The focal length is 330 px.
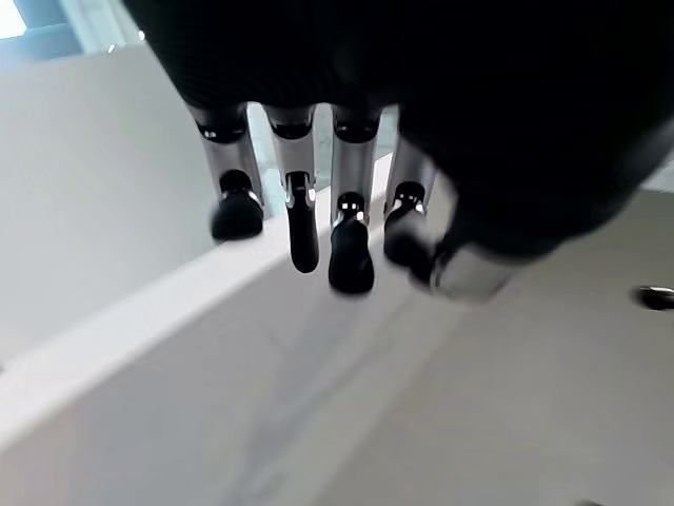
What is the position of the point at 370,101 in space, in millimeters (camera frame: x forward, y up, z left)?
(70, 36, -6)

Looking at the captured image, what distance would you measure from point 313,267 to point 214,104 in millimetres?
83

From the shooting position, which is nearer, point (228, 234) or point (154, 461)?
point (228, 234)

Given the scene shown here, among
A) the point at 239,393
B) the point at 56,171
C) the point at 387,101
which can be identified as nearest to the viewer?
the point at 387,101

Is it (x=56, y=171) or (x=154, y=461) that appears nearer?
(x=154, y=461)

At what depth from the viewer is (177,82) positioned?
72 millimetres

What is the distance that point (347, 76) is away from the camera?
6.5 cm

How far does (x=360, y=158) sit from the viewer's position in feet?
0.406

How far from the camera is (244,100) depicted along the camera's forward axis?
7.8 centimetres

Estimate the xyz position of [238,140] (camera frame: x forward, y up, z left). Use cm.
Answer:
(10.6, 4.2, 3.4)

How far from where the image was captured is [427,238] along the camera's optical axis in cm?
11.5

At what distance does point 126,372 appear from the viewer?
30.3cm

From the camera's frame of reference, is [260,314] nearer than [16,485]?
No

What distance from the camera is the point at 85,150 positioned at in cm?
108.3

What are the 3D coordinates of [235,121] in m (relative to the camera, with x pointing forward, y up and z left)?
(0.096, 0.043, 0.031)

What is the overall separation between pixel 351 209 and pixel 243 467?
0.434 metres

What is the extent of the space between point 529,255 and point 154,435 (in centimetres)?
38.5

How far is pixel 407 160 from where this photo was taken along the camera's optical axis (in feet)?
0.365

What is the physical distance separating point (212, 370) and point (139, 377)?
71mm

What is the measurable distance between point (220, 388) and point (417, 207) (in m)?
0.348

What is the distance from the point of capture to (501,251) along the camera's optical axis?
0.078 meters

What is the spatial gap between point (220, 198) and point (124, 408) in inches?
11.53

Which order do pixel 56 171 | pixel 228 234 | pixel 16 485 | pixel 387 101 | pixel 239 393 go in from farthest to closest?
pixel 56 171 → pixel 239 393 → pixel 16 485 → pixel 228 234 → pixel 387 101
